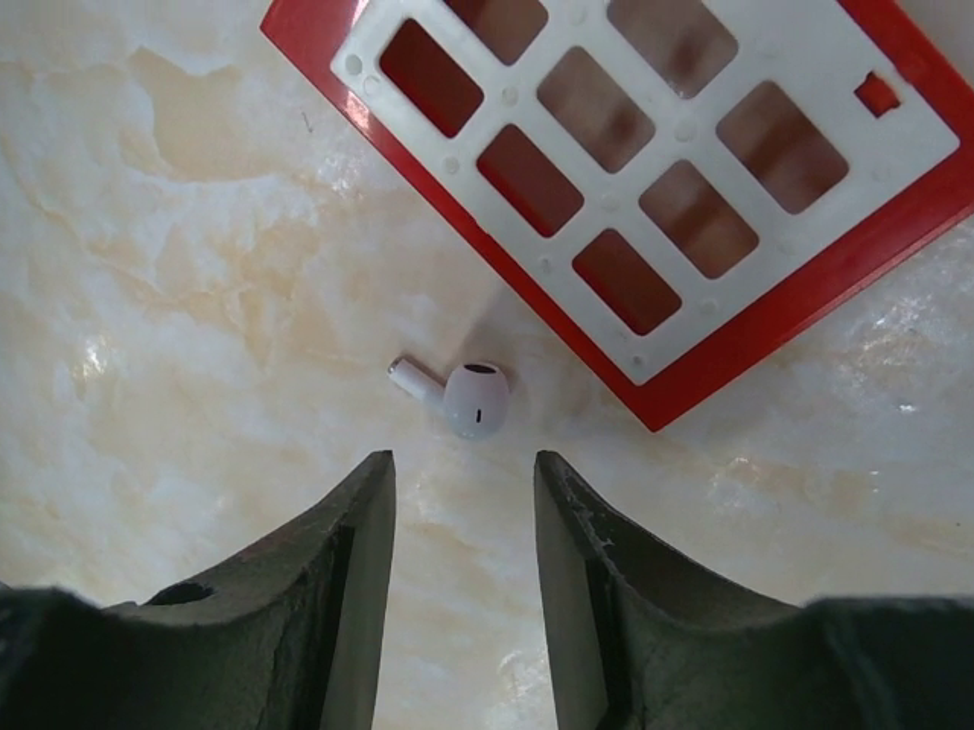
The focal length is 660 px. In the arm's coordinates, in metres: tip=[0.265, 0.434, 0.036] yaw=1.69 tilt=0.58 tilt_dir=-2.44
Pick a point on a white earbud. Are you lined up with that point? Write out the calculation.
White earbud: at (471, 402)
Spot straight below the gripper: (476, 445)
Gap right in the picture ≈ -0.001 m
Gap up in the picture ≈ 0.011 m
Picture right, in the arm's axes = (cos(yaw), sin(yaw)) = (cos(1.69), sin(1.69)) = (-0.119, 0.993)
Picture up, in the arm's axes = (-sin(yaw), cos(yaw)) = (-0.993, -0.119)
Move = gap right × picture right + gap up × picture up = -0.001 × (-0.119, 0.993) + 0.011 × (-0.993, -0.119) = (-0.011, -0.002) m
New position = tip + move = (0.265, 0.434) + (-0.011, -0.002) = (0.254, 0.432) m
Length of the move = √((-0.011)² + (-0.002)²) = 0.011 m
Lined up (within 0.02 m)? 0.011 < 0.02, so yes
